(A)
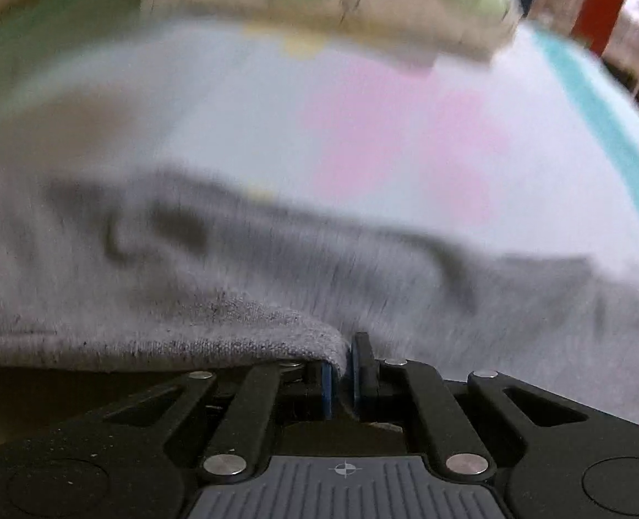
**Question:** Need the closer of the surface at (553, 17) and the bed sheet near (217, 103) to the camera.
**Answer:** the bed sheet near (217, 103)

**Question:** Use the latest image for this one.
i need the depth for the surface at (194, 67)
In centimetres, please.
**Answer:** 43.3 centimetres

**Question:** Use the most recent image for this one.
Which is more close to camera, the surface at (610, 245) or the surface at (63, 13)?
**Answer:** the surface at (610, 245)

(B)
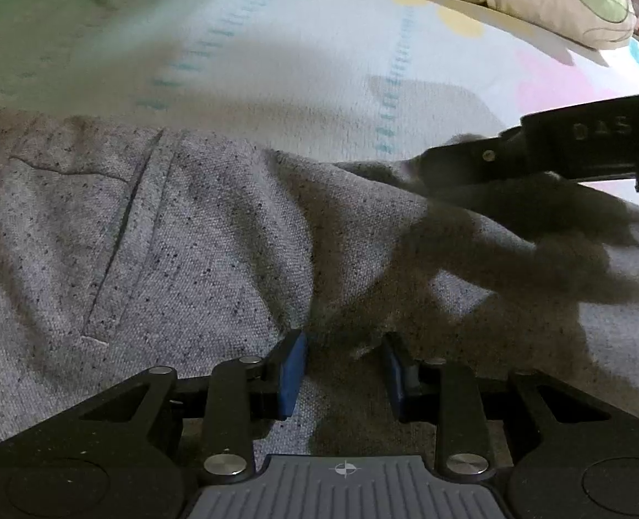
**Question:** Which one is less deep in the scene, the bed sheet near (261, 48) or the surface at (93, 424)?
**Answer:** the surface at (93, 424)

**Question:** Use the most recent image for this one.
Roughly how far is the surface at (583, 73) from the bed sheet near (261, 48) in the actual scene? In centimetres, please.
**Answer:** 43.9 centimetres

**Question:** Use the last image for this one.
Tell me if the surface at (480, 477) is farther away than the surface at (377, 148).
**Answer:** no

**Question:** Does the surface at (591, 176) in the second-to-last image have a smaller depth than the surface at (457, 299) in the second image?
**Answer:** no

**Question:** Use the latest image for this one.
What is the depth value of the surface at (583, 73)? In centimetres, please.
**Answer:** 43.8 centimetres

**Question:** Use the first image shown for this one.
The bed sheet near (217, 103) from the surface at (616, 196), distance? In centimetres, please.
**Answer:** 46.3 centimetres

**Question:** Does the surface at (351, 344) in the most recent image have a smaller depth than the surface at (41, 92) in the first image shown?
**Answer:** yes

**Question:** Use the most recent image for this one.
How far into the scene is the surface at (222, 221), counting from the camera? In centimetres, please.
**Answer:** 15.3 centimetres

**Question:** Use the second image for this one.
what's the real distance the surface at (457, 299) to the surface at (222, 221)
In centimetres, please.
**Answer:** 9.6 centimetres

